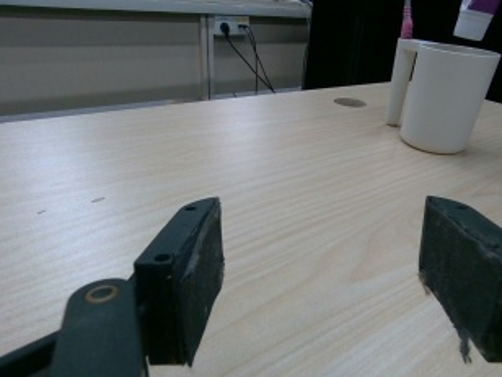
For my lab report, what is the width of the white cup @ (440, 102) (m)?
0.100 metres
